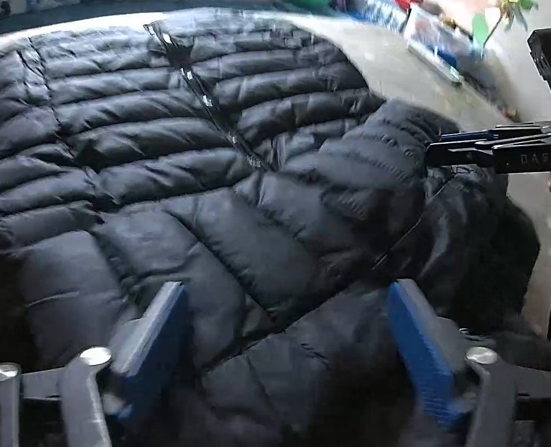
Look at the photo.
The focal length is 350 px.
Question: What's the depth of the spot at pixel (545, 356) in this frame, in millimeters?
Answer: Looks like 177 mm.

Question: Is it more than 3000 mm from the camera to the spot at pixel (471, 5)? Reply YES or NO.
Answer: NO

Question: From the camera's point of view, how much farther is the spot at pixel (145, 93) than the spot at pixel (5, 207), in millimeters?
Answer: About 126 mm.

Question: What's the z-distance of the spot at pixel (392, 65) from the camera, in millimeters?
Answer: Close to 568 mm.

